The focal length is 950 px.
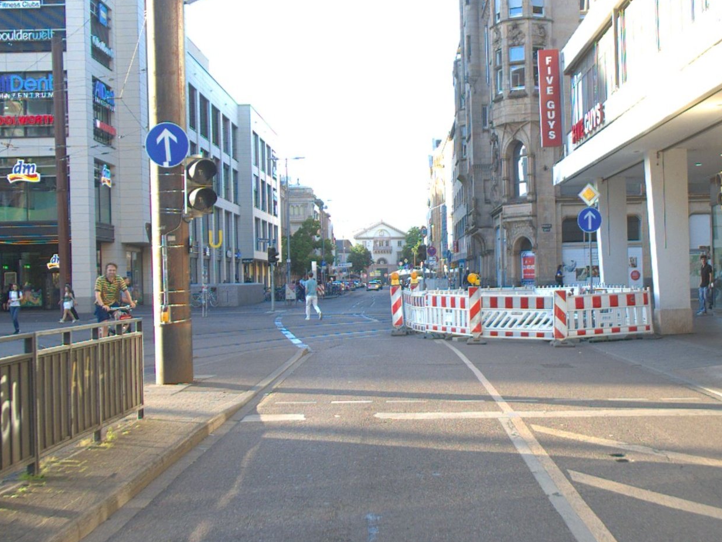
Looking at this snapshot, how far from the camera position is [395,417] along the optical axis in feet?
33.5

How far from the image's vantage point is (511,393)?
39.7ft

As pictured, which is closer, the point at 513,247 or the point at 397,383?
the point at 397,383

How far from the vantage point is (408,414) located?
10.4 m

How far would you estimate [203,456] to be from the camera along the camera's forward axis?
8269mm

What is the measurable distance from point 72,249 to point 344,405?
4325cm

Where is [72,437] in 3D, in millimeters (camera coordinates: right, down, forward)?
(-2229, 1227, 7501)

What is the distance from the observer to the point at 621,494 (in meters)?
6.62

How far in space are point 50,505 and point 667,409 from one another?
6918mm

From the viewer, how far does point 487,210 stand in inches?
2458

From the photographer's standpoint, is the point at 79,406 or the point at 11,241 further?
the point at 11,241

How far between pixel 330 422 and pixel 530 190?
139ft

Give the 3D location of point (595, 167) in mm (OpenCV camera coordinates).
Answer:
(6308, -2649, 25126)

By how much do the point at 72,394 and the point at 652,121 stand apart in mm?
13690

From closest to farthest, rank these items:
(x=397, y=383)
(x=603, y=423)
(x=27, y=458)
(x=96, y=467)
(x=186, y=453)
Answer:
1. (x=27, y=458)
2. (x=96, y=467)
3. (x=186, y=453)
4. (x=603, y=423)
5. (x=397, y=383)

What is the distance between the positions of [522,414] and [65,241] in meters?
40.1

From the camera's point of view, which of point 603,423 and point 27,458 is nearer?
point 27,458

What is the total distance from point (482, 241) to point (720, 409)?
181 ft

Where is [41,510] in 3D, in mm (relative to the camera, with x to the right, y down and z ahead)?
(-1952, 1395, 5942)

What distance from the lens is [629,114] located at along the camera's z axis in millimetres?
19898

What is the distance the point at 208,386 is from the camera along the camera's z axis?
13293mm

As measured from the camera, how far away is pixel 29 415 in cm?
664

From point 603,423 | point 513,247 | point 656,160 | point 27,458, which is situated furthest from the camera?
point 513,247
